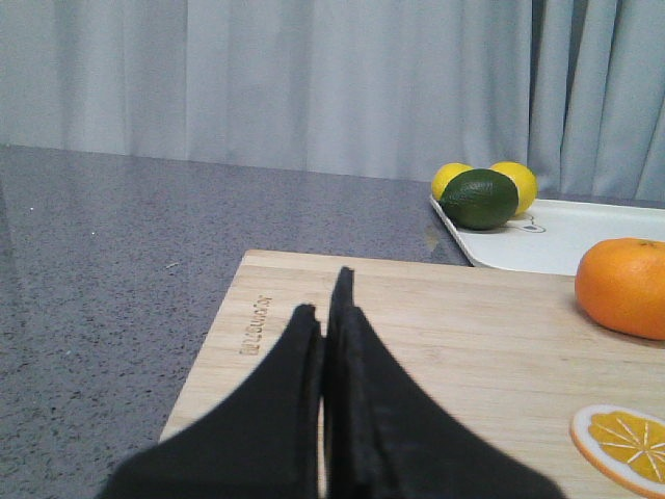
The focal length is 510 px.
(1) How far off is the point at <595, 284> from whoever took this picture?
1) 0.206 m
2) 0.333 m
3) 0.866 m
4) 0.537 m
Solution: 2
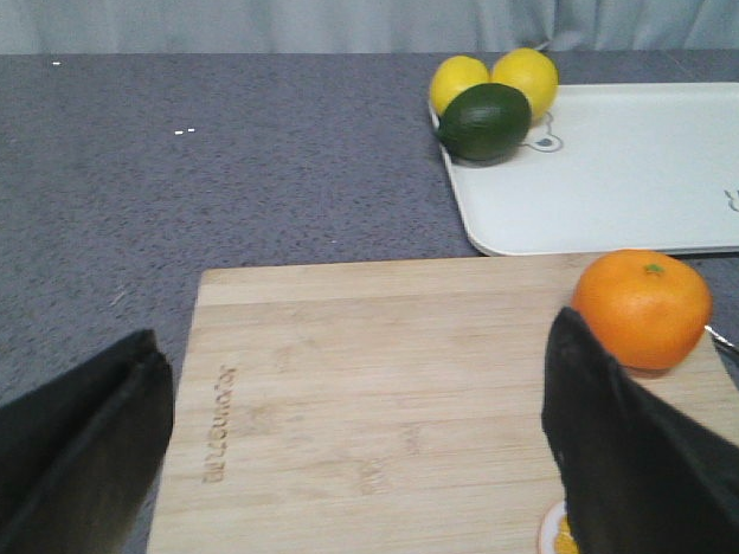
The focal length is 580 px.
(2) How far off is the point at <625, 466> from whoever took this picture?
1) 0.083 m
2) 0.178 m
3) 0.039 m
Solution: 1
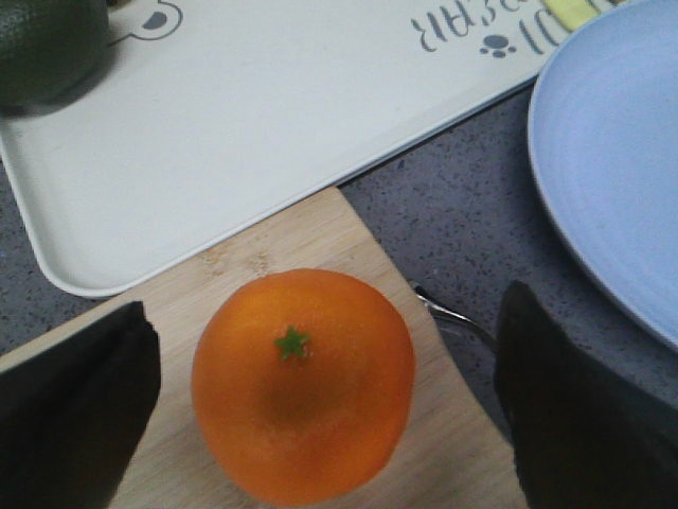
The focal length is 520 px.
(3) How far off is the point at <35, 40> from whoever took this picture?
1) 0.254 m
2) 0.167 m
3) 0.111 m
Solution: 1
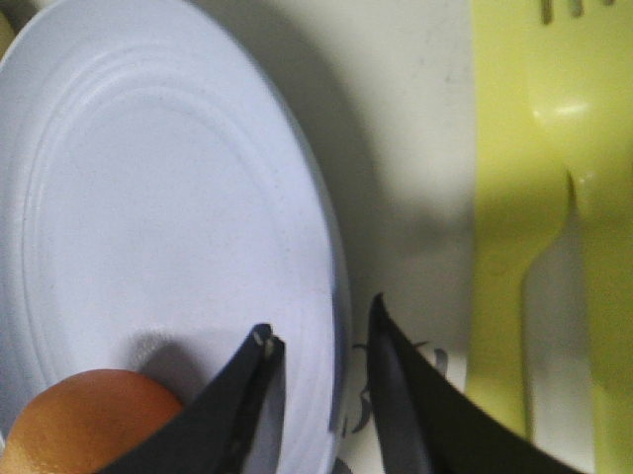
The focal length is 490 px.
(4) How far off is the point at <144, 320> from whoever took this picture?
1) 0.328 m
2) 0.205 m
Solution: 2
